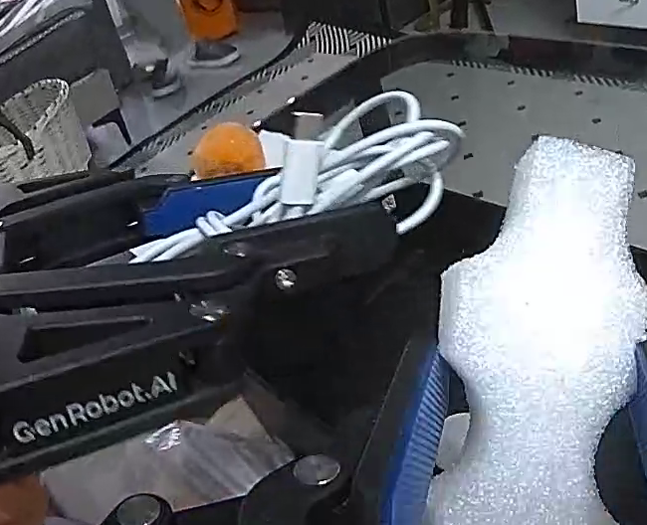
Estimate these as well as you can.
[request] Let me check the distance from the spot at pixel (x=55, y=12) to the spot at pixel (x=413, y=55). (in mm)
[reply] ~1377 mm
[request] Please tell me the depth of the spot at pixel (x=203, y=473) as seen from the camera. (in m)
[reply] ~0.216 m
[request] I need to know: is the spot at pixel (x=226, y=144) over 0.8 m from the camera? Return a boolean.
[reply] false
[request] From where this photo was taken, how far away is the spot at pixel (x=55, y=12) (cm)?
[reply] ~152.6 cm
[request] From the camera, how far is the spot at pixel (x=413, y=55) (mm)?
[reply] ~584 mm
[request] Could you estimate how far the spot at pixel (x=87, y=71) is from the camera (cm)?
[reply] ~161.5 cm
